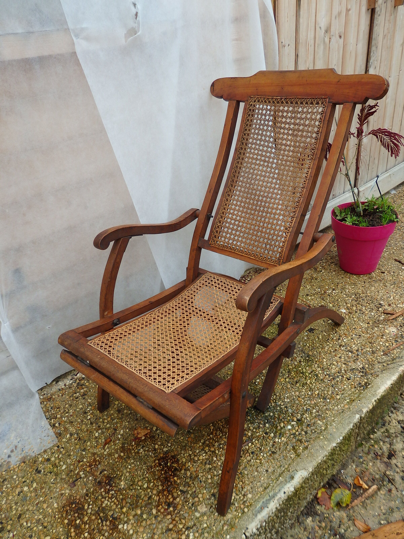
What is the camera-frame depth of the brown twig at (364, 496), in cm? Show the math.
Edges: (348, 509), (377, 486)
Real size parallel to the image plane ≈ 10.9 cm
Size in pixels = √((377 - 348)² + (509 - 486)²) = 37 px
Focal length ≈ 390 px
Distance from the camera = focal length · real size / size in pixels = 390 · 10.9 / 37 = 114.9 cm
